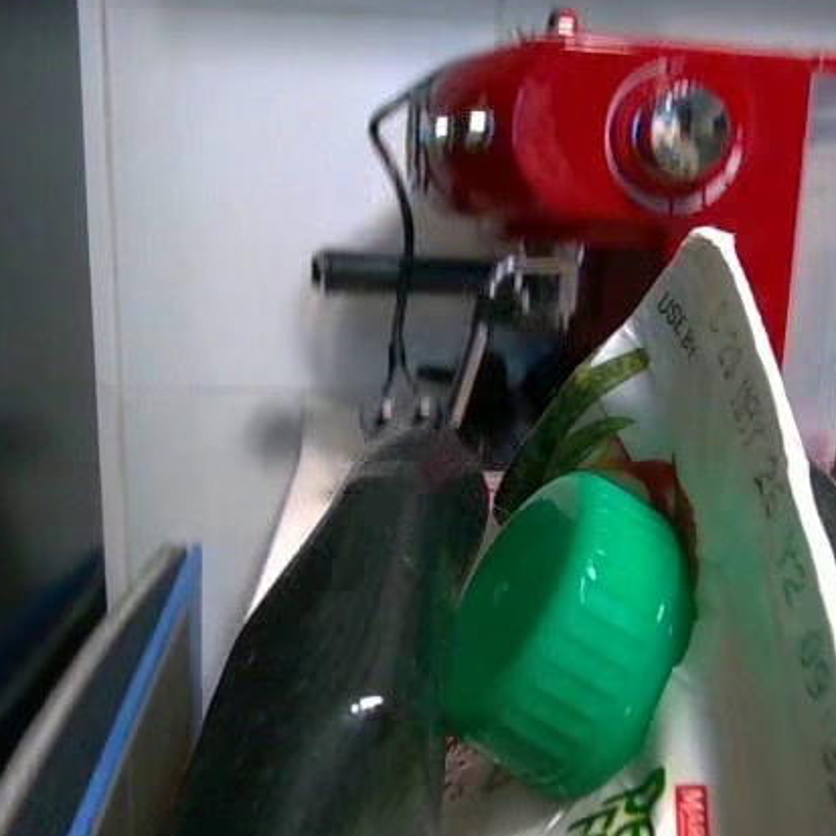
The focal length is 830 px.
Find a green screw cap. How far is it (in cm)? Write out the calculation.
Position in the image: (569, 634)
Edge pixels: (500, 764), (645, 502)
Apparent size = √((645 - 500)² + (764 - 502)²) = 299 px
Real size ≈ 2.8 cm
Distance = focal length · real size / apparent size = 830 · 2.8 / 299 = 7.8 cm
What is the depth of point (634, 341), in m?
0.10
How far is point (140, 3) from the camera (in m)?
0.57
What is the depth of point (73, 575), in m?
0.50
